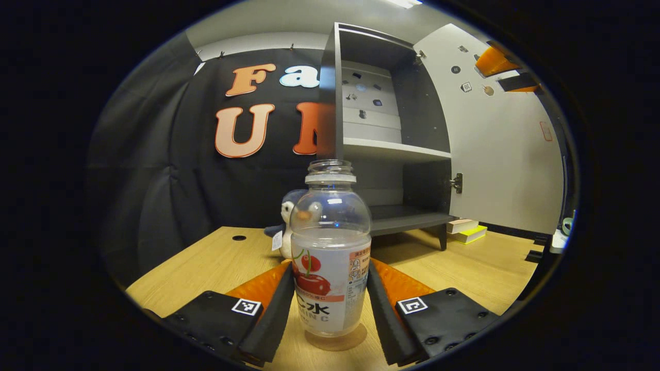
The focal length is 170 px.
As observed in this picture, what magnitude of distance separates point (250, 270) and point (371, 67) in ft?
3.479

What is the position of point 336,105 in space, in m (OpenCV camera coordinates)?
(0.016, -0.187, 0.292)

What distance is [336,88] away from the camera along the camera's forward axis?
0.291 metres

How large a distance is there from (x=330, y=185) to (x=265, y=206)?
665mm

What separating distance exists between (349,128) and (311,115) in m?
0.227

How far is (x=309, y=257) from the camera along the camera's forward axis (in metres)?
0.097

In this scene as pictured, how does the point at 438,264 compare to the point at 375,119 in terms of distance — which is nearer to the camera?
the point at 438,264

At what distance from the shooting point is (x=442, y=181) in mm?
407

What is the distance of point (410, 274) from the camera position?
30.7cm

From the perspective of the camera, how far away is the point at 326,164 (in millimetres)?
115

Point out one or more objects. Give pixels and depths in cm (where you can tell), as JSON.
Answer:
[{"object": "round cork coaster", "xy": [335, 344]}, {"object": "dark cabinet", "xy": [381, 129], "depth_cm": 61.0}, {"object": "small plush penguin", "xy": [286, 221]}, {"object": "wooden table", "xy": [216, 263], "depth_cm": 32.8}]

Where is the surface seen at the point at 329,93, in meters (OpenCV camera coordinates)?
(0.001, -0.279, 0.363)

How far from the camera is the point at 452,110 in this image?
0.328m

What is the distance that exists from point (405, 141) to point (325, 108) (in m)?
0.376

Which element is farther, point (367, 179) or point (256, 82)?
point (256, 82)

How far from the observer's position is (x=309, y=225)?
0.105 metres

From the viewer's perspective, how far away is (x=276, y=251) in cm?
47.2

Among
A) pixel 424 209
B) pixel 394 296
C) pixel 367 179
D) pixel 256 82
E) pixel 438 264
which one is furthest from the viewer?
pixel 256 82
